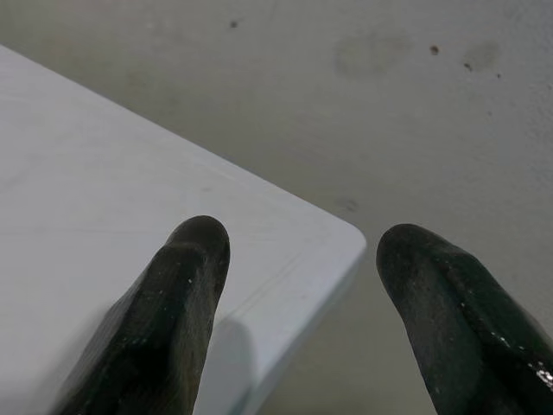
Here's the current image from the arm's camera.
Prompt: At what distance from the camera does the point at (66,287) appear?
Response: 0.177 m

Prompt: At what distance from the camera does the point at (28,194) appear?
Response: 0.237 m

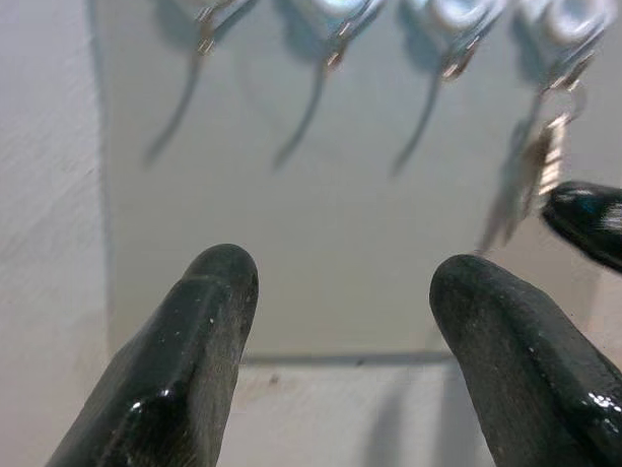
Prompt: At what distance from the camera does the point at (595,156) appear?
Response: 0.250 m

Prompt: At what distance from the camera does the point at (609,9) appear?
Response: 0.229 m

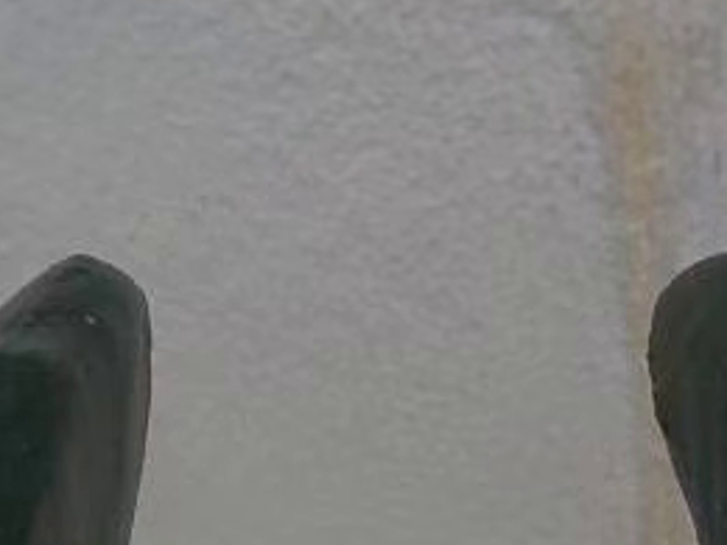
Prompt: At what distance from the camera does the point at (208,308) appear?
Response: 0.215 m

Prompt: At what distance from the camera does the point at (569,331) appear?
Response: 0.169 m

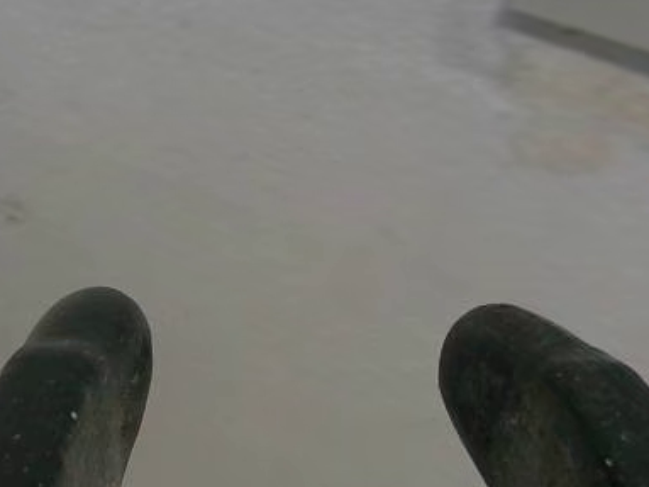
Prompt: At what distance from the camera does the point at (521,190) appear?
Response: 0.313 m

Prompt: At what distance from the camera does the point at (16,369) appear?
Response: 0.070 m

